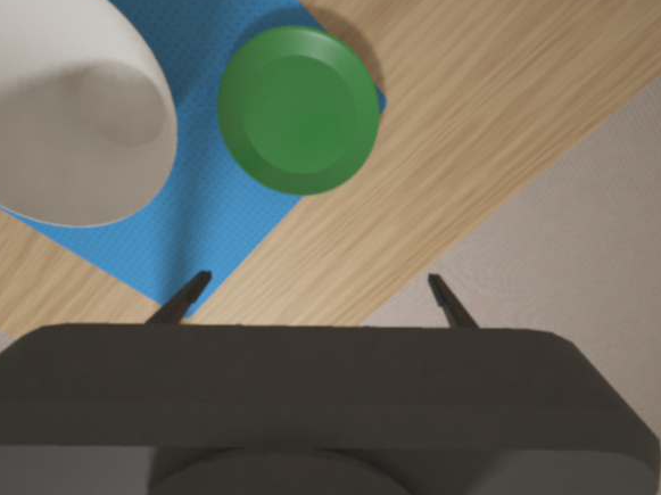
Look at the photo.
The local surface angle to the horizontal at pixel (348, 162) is 25 degrees.
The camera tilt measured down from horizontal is 63 degrees.
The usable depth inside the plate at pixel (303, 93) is 1.4 cm.
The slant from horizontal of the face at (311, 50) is 24 degrees.
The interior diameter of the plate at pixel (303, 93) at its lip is 20.8 cm.
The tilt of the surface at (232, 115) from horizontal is 25 degrees.
